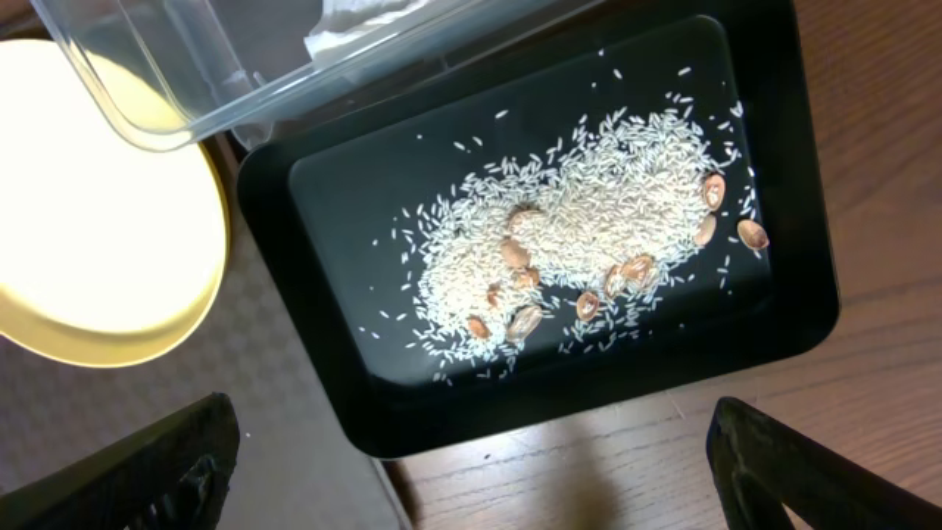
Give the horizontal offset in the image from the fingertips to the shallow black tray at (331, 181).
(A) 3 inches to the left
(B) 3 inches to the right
(A)
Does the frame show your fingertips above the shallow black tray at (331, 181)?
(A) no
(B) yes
(A)
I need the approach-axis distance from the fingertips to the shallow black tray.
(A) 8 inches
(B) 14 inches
(A)
